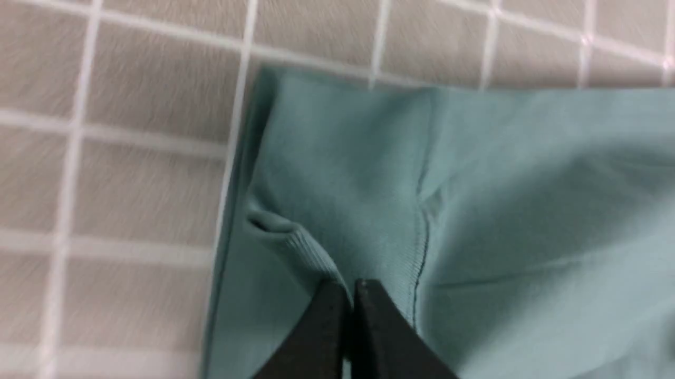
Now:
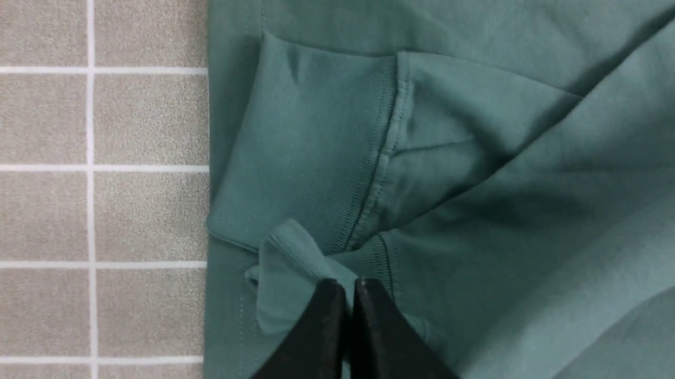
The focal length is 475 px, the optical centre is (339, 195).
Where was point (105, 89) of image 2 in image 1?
out of view
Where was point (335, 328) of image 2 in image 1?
on the gripper
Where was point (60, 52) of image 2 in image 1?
out of view
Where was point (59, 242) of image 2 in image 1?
out of view
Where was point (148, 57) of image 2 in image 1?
out of view
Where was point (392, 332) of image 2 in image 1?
on the gripper
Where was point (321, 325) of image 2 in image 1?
on the gripper
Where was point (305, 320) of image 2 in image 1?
on the gripper
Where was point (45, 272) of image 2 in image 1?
out of view
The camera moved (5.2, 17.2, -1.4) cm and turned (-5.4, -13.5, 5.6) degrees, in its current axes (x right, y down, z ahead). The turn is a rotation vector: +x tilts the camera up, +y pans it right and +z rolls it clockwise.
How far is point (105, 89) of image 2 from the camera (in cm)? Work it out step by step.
In image 1: out of view, so can't triangulate
Depth by eye ≈ 19.0 cm
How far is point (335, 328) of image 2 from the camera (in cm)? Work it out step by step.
In image 1: it moves with the camera, so can't triangulate
Depth by eye ≈ 9.0 cm
